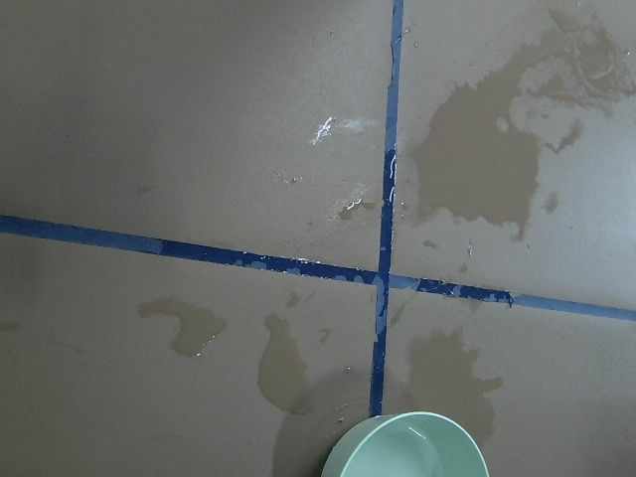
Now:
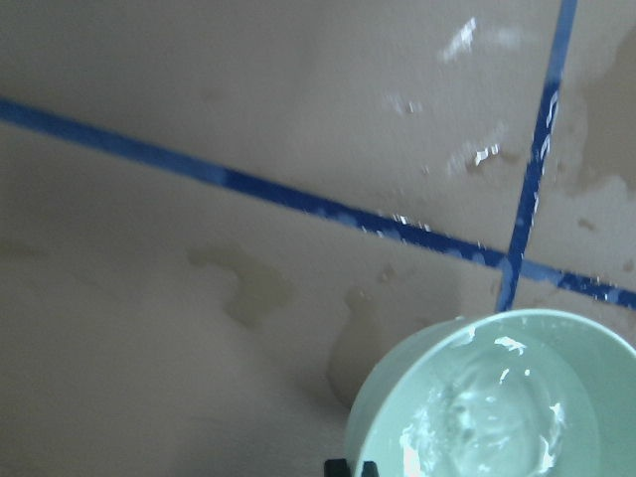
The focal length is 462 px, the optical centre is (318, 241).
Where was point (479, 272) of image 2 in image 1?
[360, 288]
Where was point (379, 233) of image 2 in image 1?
[284, 271]
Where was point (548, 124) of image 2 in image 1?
[391, 179]
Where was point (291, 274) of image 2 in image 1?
[222, 312]
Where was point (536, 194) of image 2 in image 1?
[391, 228]
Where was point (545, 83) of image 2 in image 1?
[385, 152]
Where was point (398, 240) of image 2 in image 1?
[299, 275]
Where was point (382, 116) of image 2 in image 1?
[273, 187]
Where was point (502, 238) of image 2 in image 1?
[372, 262]
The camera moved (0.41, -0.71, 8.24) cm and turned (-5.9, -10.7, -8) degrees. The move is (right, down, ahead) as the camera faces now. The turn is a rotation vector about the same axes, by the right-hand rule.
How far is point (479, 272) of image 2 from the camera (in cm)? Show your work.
In image 1: (360, 288)
Lens distortion: small
With the camera's turn undone = (360, 288) rotated by (5.9, 10.7, 8) degrees = (445, 253)
Disparity in x = 445 - 479 = -34 px
Pixels from centre = 445 - 318 = 127 px
Depth = (focal length * move right - pixels from centre * move ahead) / disparity = (462 * 0.41 - 127 * 8.24) / (-34) = (189.42 - 1046.48) / (-34) = -857.06 / (-34) = 25.2 cm
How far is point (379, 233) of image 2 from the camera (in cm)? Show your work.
In image 1: (284, 271)
Lens distortion: small
With the camera's turn undone = (284, 271) rotated by (5.9, 10.7, 8) degrees = (370, 224)
Disparity in x = 370 - 379 = -9 px, too small to triangulate
Depth ≈ 23.5 cm
